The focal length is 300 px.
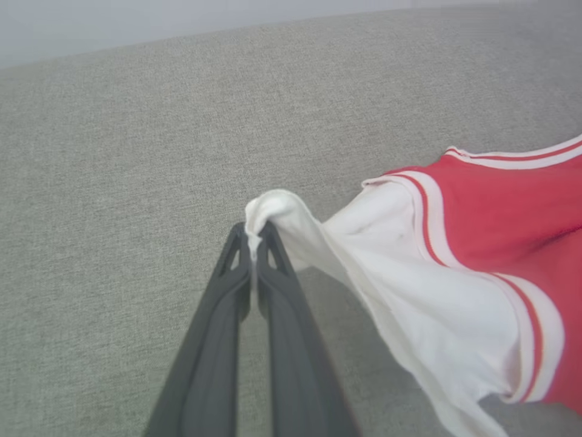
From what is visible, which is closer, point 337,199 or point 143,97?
point 337,199

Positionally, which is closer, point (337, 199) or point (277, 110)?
point (337, 199)

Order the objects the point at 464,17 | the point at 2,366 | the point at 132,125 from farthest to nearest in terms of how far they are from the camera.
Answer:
the point at 464,17
the point at 132,125
the point at 2,366

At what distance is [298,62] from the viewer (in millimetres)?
272

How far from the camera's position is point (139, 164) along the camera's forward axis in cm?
20.5

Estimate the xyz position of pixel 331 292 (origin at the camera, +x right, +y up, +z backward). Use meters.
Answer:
(0.023, -0.043, -0.176)

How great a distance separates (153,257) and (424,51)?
12.11 inches

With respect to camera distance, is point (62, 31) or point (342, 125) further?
point (62, 31)

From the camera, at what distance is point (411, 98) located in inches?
10.02

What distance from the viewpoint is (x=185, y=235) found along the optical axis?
7.20 inches

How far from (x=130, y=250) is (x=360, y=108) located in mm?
203

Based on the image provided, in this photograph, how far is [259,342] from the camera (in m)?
0.160

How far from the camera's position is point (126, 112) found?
0.230m

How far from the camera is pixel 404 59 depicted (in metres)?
0.283

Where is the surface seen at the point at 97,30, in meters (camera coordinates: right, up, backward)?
(-0.269, 0.264, -0.373)

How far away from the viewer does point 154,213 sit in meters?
0.188

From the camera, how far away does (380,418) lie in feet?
0.509

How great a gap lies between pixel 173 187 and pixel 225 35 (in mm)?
190

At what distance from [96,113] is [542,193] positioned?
0.332 m

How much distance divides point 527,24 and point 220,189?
0.402 m

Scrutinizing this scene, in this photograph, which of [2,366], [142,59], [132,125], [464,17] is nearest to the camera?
[2,366]

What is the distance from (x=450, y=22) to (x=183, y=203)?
350 mm

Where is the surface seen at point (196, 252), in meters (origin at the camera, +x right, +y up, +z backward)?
(-0.058, -0.021, -0.179)
